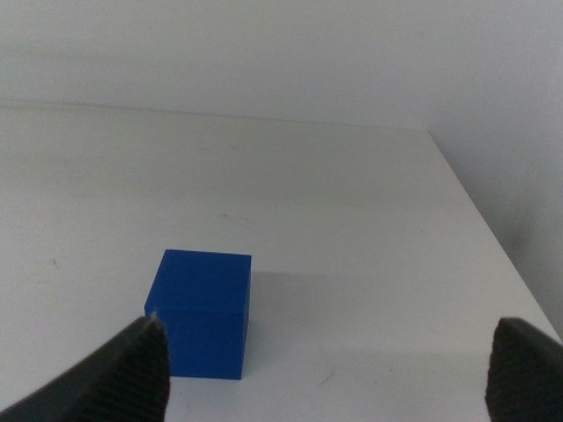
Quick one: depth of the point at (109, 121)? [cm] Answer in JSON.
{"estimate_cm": 60.8}

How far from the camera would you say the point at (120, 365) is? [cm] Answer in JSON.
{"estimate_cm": 9.2}

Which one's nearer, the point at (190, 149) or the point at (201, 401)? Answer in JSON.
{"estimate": "point at (201, 401)"}

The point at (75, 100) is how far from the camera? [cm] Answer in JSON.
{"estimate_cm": 64.0}

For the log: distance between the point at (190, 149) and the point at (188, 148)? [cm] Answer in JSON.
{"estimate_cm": 0.4}

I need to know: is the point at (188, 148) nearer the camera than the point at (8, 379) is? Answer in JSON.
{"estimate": false}

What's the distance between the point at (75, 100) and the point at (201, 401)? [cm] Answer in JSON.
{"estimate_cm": 47.2}

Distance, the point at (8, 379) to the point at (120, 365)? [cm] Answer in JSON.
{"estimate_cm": 23.4}

